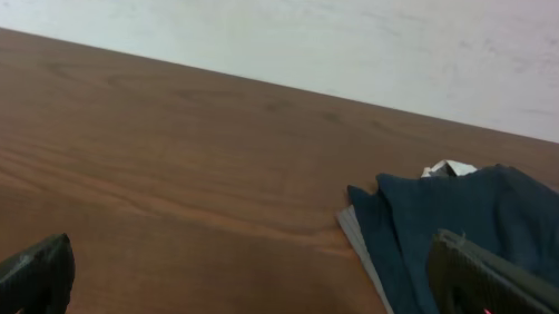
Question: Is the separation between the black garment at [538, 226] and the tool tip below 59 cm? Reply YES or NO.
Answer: YES

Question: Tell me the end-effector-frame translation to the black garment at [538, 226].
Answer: 25.3 cm to the right; 13.6 cm down; 18.0 cm forward

